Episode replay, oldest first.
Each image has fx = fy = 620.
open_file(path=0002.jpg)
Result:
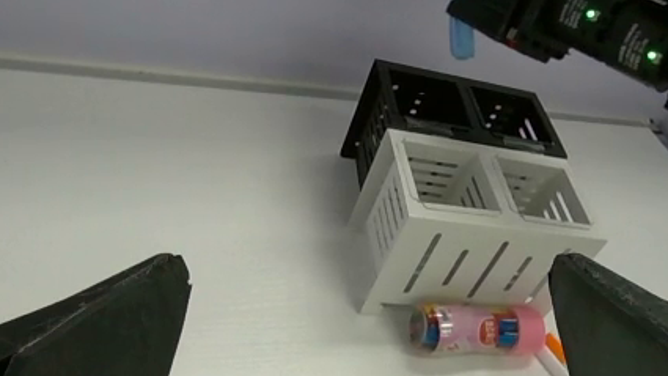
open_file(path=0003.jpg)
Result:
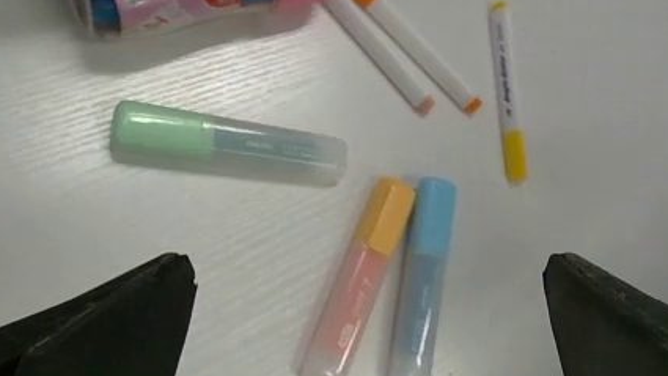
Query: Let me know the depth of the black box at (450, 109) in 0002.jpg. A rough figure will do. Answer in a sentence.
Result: Measured from the camera, the black box at (450, 109) in 0002.jpg is 64 cm away.
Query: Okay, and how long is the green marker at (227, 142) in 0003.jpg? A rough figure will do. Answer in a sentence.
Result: The maximum extent of the green marker at (227, 142) in 0003.jpg is roughly 12 cm.
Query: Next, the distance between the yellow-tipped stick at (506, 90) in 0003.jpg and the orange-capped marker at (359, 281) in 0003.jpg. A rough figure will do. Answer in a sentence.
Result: The vector from the yellow-tipped stick at (506, 90) in 0003.jpg to the orange-capped marker at (359, 281) in 0003.jpg has a length of 17 cm.
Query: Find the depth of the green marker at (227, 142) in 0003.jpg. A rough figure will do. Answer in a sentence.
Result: The range from the camera to the green marker at (227, 142) in 0003.jpg is 30 cm.
